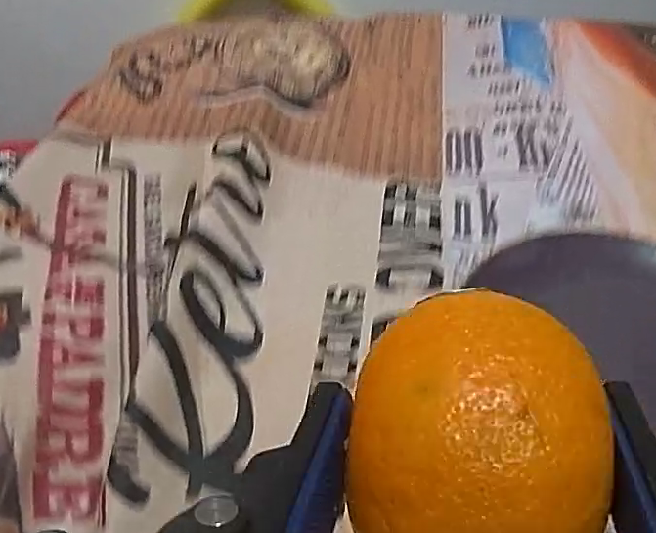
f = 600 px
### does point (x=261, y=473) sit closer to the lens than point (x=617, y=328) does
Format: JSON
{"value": true}

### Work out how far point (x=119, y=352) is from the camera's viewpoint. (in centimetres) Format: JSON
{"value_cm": 32.4}

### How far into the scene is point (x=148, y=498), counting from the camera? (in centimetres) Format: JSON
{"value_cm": 25.1}

